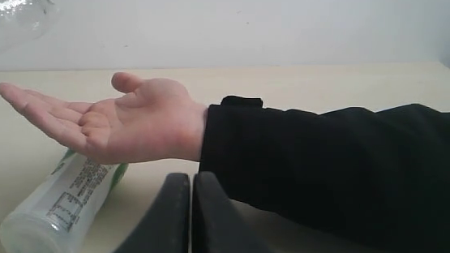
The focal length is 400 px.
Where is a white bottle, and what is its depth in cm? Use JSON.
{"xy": [43, 233], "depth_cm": 30.4}
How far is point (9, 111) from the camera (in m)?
0.580
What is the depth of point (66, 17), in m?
0.656
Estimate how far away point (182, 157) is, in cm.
30.6
